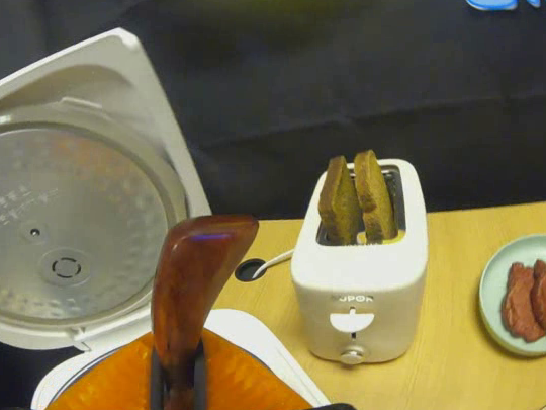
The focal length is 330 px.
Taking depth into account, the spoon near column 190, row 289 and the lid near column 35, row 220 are 133 millimeters apart.
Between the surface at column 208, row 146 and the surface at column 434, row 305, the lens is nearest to the surface at column 434, row 305.
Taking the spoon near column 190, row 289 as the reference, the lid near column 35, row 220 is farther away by 62 millimeters.
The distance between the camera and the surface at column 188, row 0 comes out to 524 millimeters.
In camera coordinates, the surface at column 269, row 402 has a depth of 85 millimeters.
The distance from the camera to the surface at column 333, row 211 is 303 millimeters.
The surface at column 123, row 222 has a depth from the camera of 187 millimeters.
